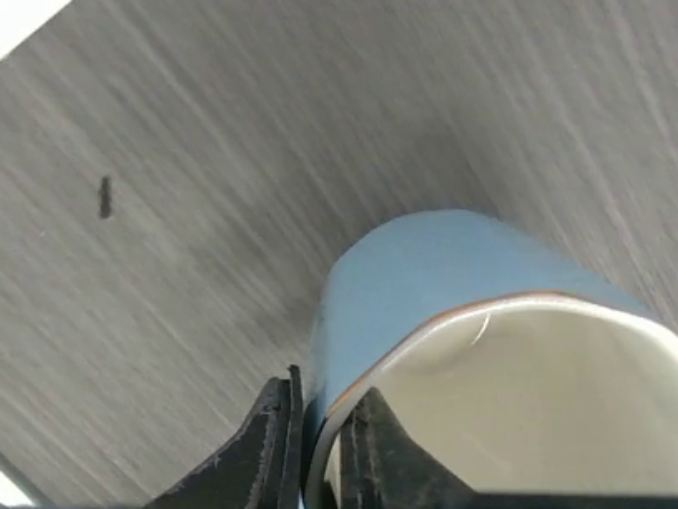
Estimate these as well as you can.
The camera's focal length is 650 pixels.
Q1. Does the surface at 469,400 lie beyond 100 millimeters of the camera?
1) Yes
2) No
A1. 1) Yes

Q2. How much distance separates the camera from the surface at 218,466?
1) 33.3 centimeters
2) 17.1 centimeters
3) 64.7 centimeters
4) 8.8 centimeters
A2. 4) 8.8 centimeters

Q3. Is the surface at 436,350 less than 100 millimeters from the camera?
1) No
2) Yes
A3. 1) No

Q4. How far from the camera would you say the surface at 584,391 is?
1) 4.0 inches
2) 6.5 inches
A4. 2) 6.5 inches

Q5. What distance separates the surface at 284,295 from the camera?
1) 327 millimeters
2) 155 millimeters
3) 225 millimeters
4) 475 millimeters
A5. 3) 225 millimeters

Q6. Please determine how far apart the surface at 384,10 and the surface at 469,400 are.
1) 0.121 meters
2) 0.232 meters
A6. 1) 0.121 meters

